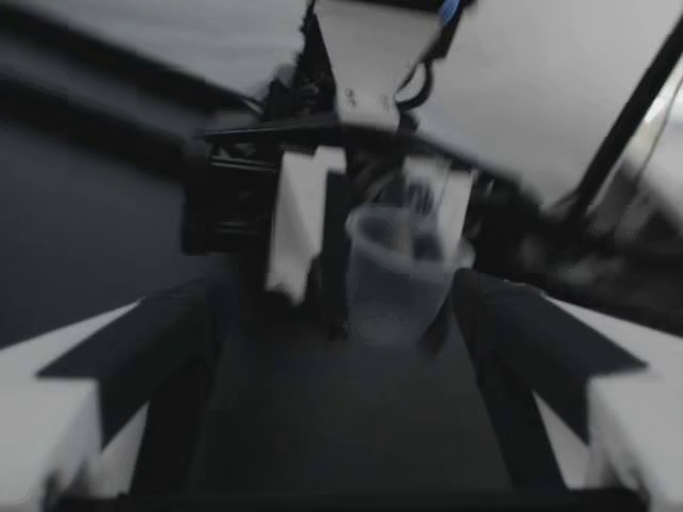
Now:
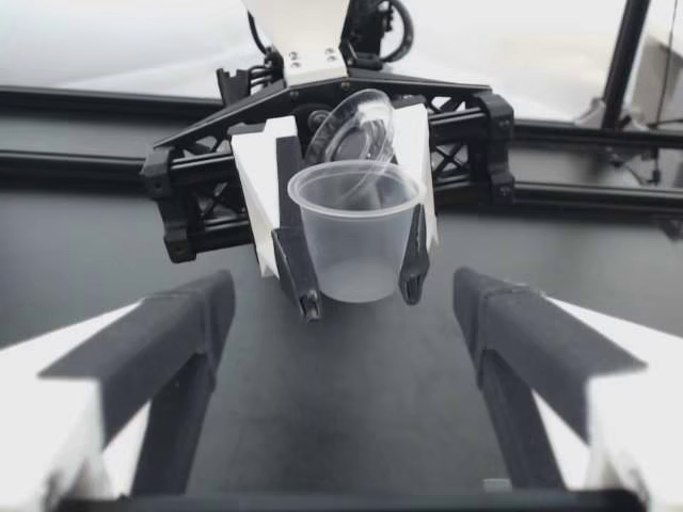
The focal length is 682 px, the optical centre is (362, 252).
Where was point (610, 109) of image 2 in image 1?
[579, 205]
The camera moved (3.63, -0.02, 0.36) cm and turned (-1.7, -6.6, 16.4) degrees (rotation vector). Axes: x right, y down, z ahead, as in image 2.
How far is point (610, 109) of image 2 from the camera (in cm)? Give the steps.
Same point in image 1: (579, 205)
Lens distortion: small
Without the rotation = (579, 205) rotated by (1.7, 6.6, -16.4) degrees = (643, 109)
Disparity in x = 643 − 610 = 33 px
Pixels from centre = 643 − 362 = 281 px
Depth = (focal length × move right − pixels from centre × move ahead) / disparity = (682 × 3.63 − 281 × 0.36) / 33 = (2475.66 − 101.16) / 33 = 2374.5 / 33 = 72.0 cm
